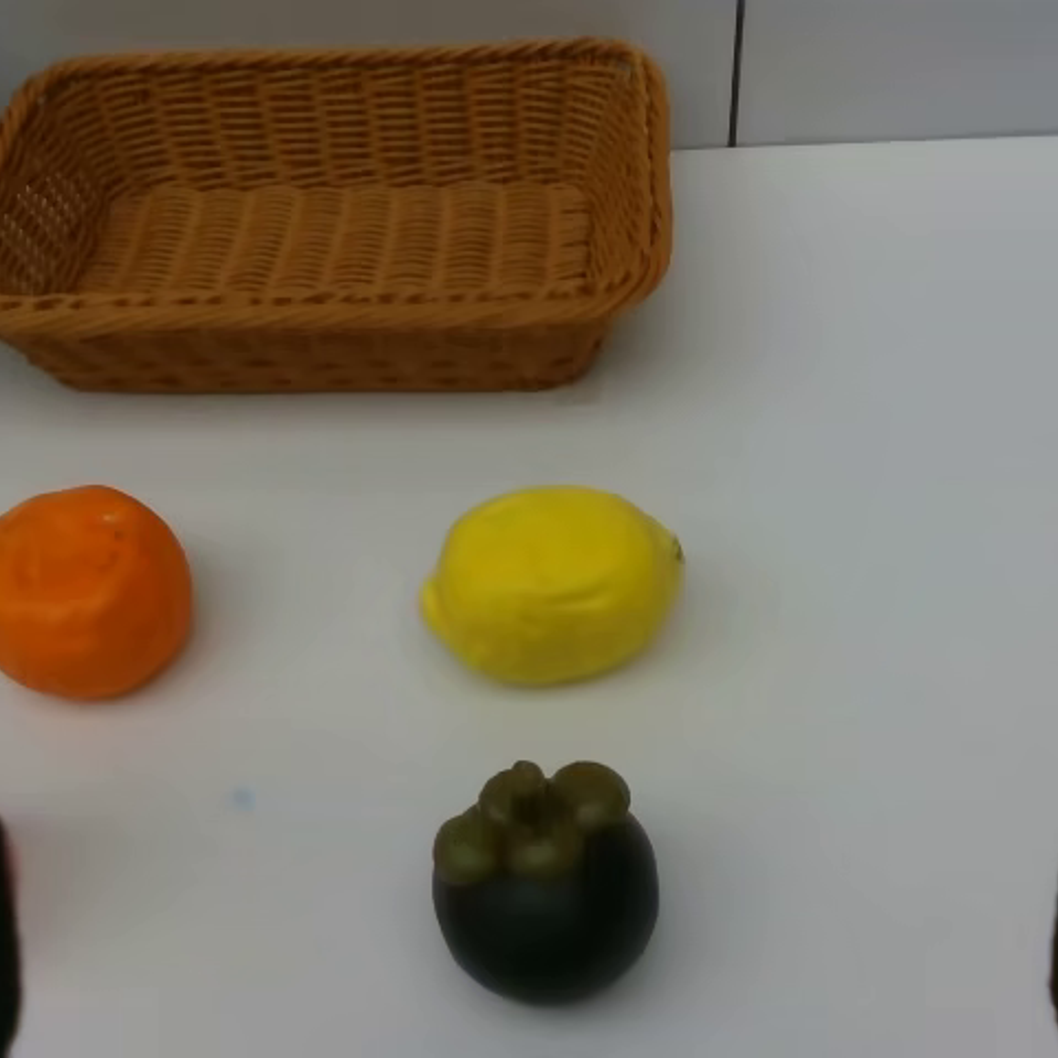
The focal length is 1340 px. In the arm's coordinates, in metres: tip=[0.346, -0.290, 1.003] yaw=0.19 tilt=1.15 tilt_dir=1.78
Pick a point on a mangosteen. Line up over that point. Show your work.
Mangosteen: pixel (547, 880)
Going straight down, the gripper lands: below the image
Offset right in the image: about 0.008 m
Offset up in the image: about 0.116 m
Image right, in the arm's axes = (cos(yaw), sin(yaw)) = (cos(0.19), sin(0.19)) = (0.982, 0.189)
Image up, in the arm's axes = (-sin(yaw), cos(yaw)) = (-0.189, 0.982)
Move = offset right * image right + offset up * image up = 0.008 * (0.982, 0.189) + 0.116 * (-0.189, 0.982) = (-0.014, 0.115) m
New position = tip + move = (0.346, -0.290) + (-0.014, 0.115) = (0.332, -0.175) m
Distance to move = sqrt((-0.014)^2 + 0.115^2) = 0.116 m
Lined up to begin with (within 0.02 m)? 0.116 >= 0.02, so no
